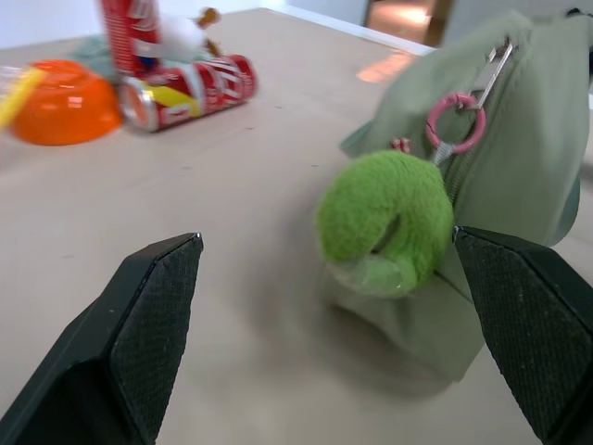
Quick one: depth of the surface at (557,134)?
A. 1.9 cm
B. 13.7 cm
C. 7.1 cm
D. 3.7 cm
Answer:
B
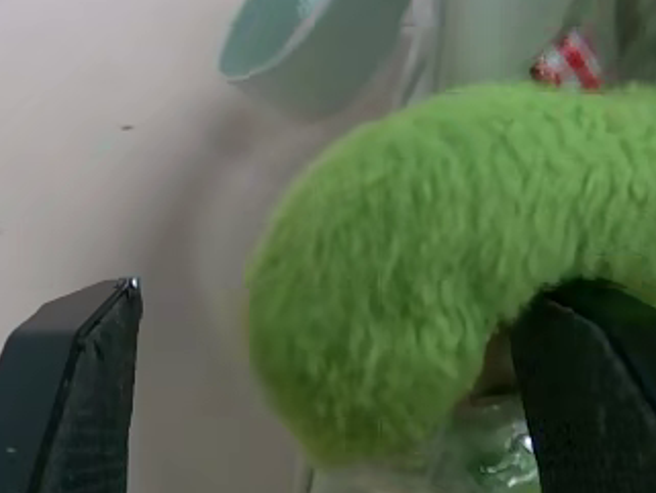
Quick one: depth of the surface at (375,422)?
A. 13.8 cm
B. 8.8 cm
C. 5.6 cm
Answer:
B
